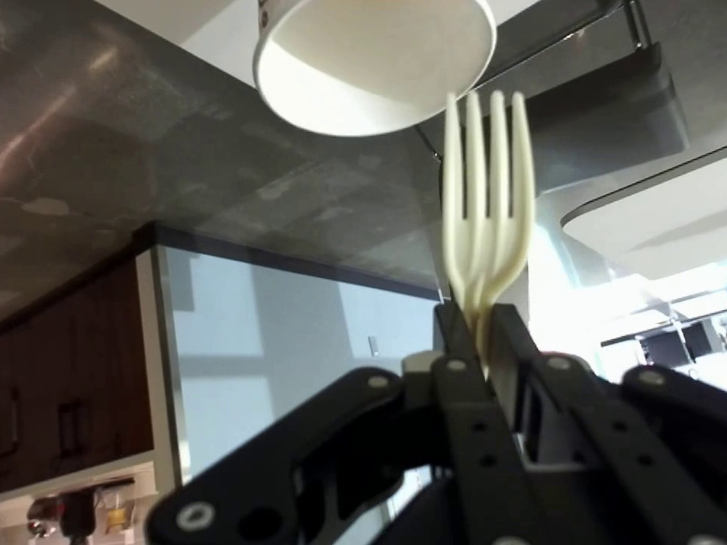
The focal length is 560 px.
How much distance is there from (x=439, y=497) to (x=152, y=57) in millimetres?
1469

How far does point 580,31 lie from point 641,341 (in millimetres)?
4748

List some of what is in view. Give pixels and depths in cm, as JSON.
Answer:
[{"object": "plastic fork", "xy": [484, 264], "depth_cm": 16.7}]

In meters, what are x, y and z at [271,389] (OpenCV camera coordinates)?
(-0.368, 0.471, 2.259)

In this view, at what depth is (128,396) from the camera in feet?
6.77

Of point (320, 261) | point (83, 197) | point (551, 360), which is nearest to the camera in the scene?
point (551, 360)

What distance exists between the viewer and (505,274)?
0.17 m

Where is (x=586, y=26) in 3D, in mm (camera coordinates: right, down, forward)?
(584, -646, 1457)

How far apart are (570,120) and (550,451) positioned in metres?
1.06

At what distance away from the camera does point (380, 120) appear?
24.4cm

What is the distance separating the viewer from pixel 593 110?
103.7 centimetres

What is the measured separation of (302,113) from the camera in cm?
22.8

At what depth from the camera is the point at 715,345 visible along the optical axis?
5084 millimetres

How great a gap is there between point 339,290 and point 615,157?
1.77 meters

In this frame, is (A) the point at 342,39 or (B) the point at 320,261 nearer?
(A) the point at 342,39

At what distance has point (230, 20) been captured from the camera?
1.074 ft

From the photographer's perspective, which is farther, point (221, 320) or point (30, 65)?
point (221, 320)

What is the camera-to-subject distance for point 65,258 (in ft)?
7.23
